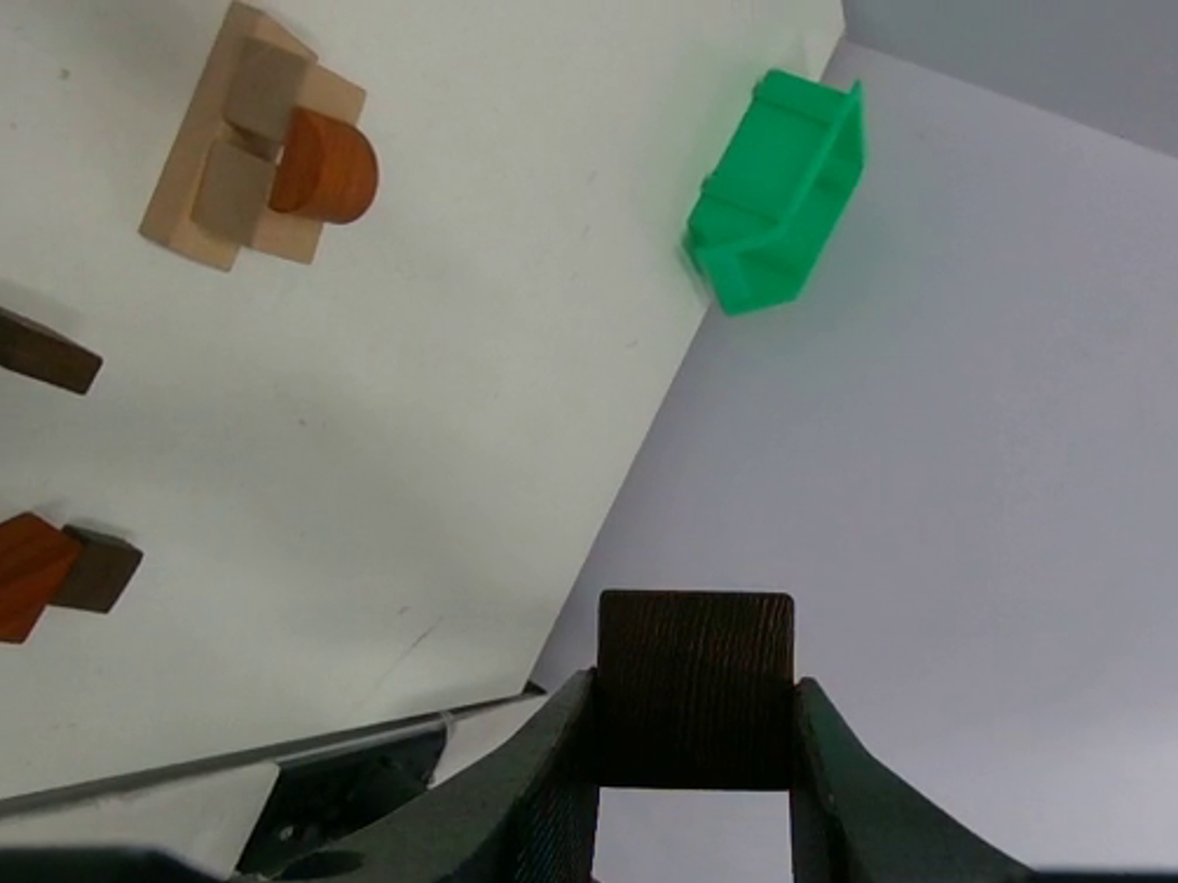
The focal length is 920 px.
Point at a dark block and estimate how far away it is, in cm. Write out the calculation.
Pixel: (696, 666)
Endpoints: (693, 788), (696, 594)
Size in the image = sqrt((696 - 693)^2 + (788 - 594)^2) = 194 px
Physical size: about 2.9 cm
Depth = focal length * physical size / size in the image = 920 * 2.9 / 194 = 13.8 cm
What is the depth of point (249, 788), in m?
0.54
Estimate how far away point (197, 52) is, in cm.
31.5
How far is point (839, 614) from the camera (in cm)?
85.7
